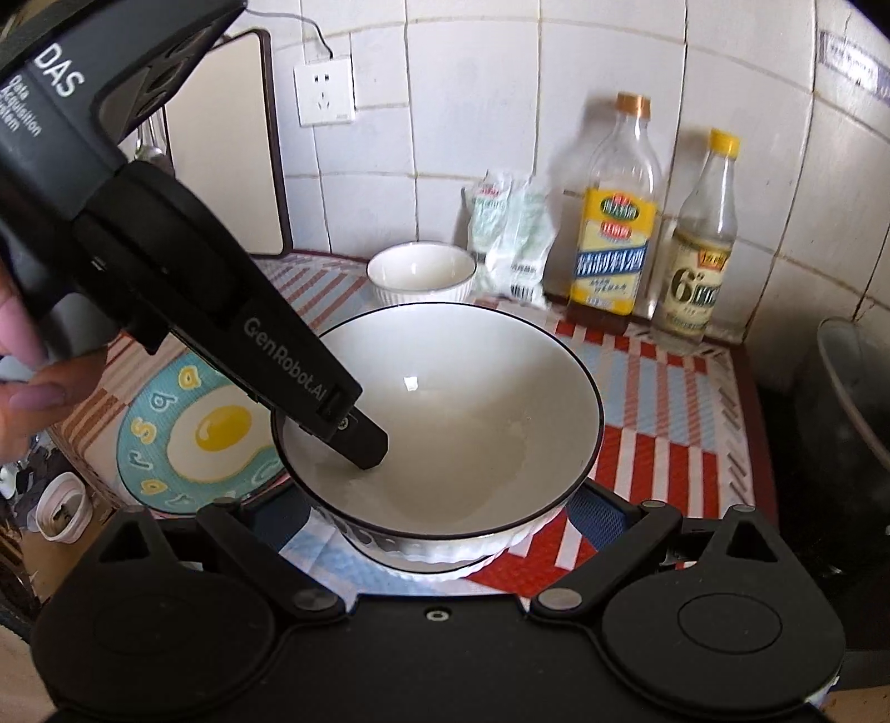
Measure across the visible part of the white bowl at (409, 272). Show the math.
Physical size ≈ 11.6 cm
Opposite edges: (368, 275), (475, 270)
Size in the image = √((475 - 368)² + (275 - 270)²) = 107 px
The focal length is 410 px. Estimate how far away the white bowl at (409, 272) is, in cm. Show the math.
Depth = focal length × physical size / size in the image = 410 × 11.6 / 107 = 44.4 cm
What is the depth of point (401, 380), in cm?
16.6
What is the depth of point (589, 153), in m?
0.37
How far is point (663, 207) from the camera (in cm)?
37.2
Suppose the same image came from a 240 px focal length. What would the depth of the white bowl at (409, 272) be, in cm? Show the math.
Depth = focal length × physical size / size in the image = 240 × 11.6 / 107 = 26.0 cm
